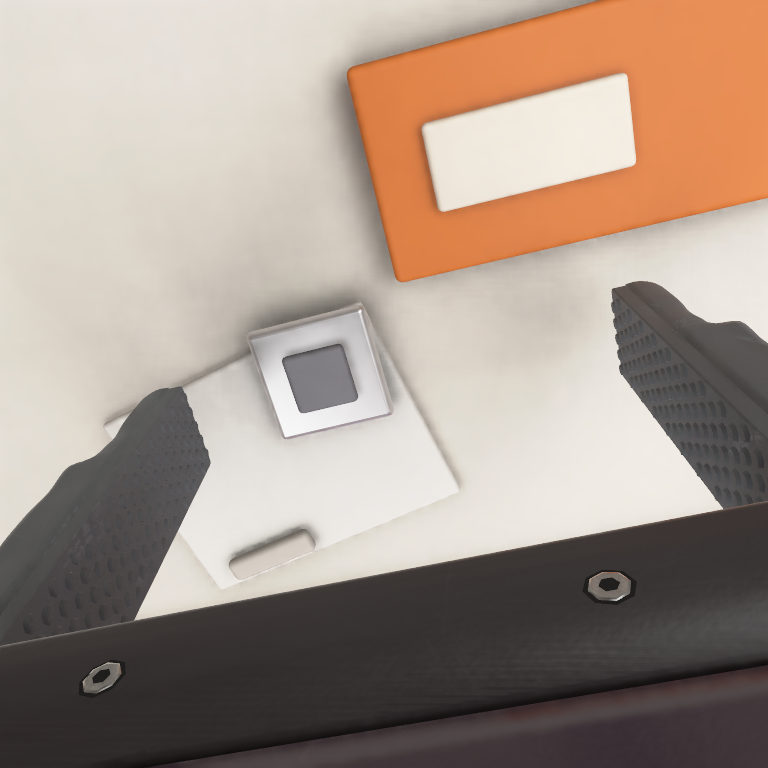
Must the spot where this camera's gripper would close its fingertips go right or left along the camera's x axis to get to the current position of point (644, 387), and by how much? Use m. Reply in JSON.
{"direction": "right", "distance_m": 0.055}

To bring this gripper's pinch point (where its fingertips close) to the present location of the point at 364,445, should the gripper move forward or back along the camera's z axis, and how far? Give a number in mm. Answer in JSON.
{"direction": "forward", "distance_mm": 35}

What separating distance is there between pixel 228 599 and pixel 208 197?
13.7 centimetres

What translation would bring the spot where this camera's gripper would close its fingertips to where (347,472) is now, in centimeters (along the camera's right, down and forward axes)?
(-1.6, 2.9, 3.9)

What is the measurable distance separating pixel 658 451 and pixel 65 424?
7.27 inches

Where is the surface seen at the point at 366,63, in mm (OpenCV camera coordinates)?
(-4, -77, 172)

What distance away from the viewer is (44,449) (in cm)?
22.7

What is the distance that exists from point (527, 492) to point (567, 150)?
0.107 meters

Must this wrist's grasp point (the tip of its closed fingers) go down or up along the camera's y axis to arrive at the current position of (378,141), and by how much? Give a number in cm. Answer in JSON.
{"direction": "up", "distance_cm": 5.9}

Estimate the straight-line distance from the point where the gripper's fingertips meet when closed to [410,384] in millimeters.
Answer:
30

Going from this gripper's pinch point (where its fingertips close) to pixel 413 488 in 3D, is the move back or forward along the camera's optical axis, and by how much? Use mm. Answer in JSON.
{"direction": "forward", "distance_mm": 40}

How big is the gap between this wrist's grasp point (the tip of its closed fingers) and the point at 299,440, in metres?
0.049

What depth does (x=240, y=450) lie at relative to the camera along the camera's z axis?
22.2 cm

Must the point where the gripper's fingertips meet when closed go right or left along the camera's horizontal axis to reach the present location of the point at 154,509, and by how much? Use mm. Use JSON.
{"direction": "left", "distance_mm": 54}

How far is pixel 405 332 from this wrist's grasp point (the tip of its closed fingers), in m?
0.027

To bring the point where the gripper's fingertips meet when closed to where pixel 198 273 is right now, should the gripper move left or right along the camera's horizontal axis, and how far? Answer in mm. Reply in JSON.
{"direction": "left", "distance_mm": 57}

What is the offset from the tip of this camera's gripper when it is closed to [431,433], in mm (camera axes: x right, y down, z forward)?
(11, 16, 36)

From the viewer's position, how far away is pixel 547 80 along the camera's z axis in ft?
0.564

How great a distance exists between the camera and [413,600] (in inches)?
2.79

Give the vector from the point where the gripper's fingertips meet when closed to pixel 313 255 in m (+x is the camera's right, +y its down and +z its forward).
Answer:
(-0.024, -0.035, 0.015)
